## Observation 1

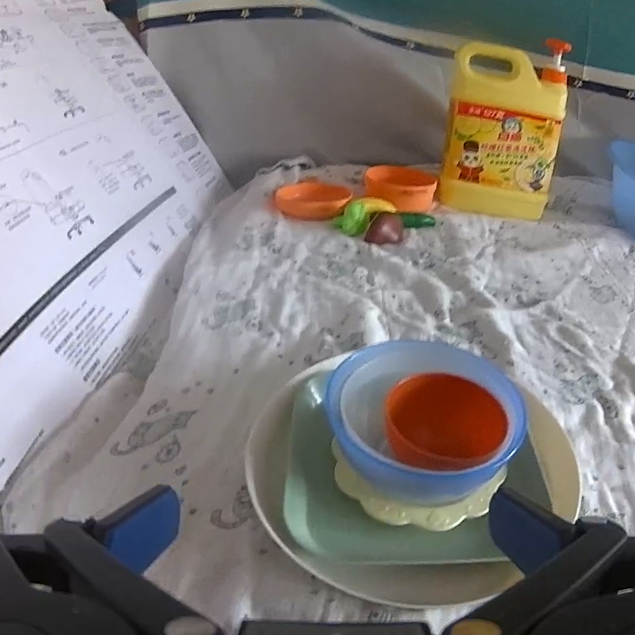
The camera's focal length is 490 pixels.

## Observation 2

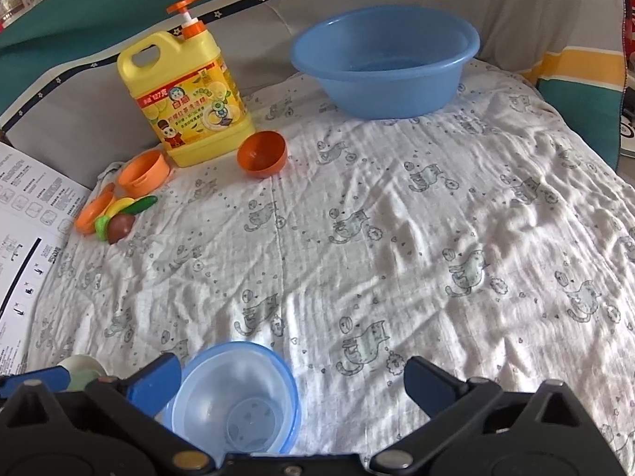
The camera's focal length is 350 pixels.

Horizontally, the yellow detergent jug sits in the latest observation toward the left.
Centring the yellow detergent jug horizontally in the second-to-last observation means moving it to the left.
